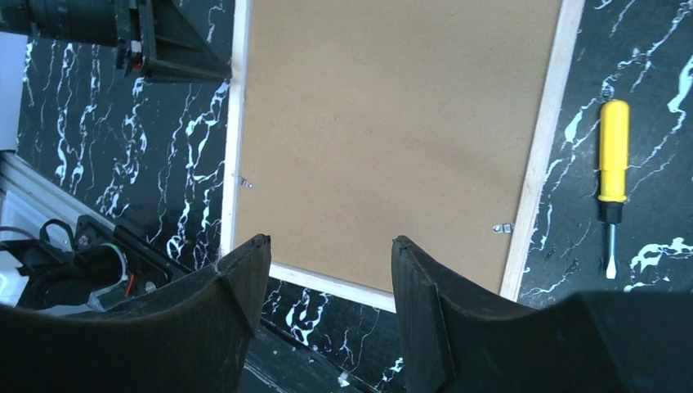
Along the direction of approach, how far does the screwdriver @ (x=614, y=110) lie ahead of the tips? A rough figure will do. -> ~150mm
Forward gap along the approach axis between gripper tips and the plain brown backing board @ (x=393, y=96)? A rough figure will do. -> ~218mm
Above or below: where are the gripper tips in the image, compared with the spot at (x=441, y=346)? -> Above
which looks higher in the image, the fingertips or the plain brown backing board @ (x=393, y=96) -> The plain brown backing board @ (x=393, y=96)
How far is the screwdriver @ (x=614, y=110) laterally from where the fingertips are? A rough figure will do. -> Right by 224mm
